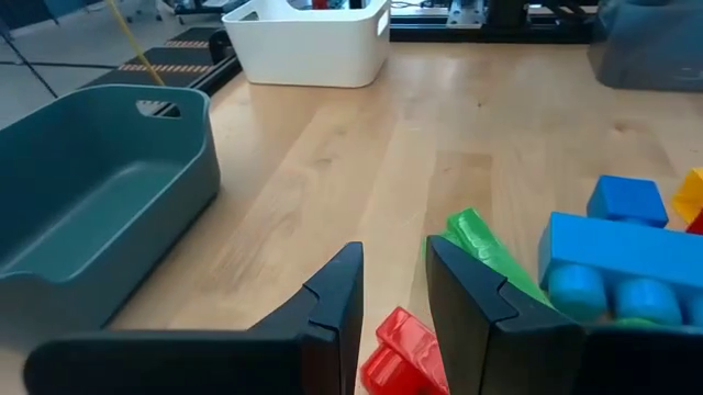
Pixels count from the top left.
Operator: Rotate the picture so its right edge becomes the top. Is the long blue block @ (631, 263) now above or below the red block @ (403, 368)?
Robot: above
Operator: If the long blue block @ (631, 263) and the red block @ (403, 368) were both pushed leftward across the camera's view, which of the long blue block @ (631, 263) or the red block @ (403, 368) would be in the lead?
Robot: the red block
